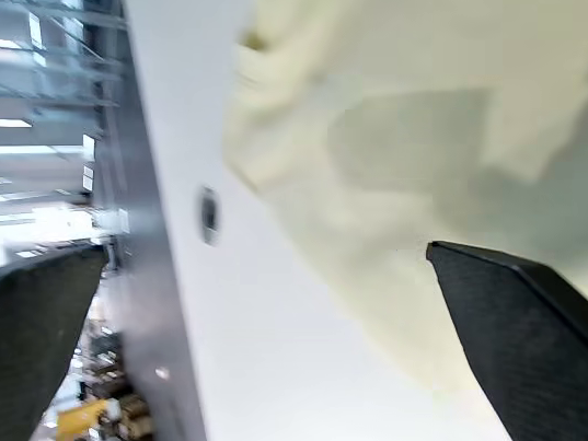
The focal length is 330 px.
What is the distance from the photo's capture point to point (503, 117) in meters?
0.103

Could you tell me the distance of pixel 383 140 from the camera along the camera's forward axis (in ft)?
0.470

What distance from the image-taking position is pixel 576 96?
0.087 m

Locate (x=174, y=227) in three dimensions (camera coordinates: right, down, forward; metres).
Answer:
(-0.164, 0.009, 0.455)

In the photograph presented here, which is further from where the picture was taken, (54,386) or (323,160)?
(323,160)

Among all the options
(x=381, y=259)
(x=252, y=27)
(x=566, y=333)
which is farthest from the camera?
(x=252, y=27)

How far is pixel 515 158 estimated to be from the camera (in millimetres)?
100

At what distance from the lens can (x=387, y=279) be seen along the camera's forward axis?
145 millimetres

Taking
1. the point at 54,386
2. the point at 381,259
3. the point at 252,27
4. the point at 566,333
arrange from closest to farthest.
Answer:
1. the point at 566,333
2. the point at 54,386
3. the point at 381,259
4. the point at 252,27

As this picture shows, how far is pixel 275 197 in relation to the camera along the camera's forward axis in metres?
0.223

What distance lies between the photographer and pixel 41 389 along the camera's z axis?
67 mm

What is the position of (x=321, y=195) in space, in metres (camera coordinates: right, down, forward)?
(0.015, -0.014, 0.181)

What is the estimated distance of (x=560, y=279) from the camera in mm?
60

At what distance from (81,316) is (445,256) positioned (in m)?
0.094

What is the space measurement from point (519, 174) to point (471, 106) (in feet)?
0.090

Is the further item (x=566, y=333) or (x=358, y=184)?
(x=358, y=184)

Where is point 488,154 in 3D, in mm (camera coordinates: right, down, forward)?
(61, -20, 107)

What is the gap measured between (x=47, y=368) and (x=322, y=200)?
0.138 metres

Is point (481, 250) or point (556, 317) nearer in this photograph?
point (556, 317)

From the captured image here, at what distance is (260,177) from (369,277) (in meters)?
0.118

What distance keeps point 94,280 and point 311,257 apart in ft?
0.405

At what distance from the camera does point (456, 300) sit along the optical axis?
0.268ft
